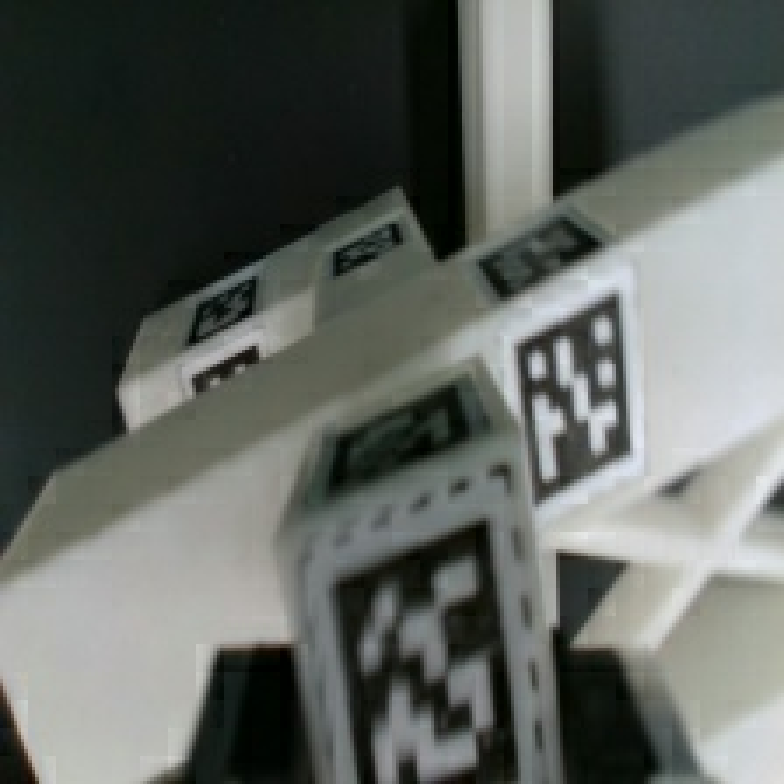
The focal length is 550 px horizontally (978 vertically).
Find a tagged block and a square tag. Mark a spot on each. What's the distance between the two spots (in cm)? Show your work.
Tagged block: at (407, 544), depth: about 6.7 cm
Square tag: at (421, 631), depth: about 6.7 cm
Offset across the image: about 0.6 cm
Depth offset = 6.7 - 6.7 = 0.0 cm
Distance = sqrt(offset across the image^2 + depth offset^2) = sqrt(0.6^2 + 0.0^2) = 0.6 cm
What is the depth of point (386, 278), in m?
0.151
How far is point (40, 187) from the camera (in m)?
0.180
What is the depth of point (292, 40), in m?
0.181
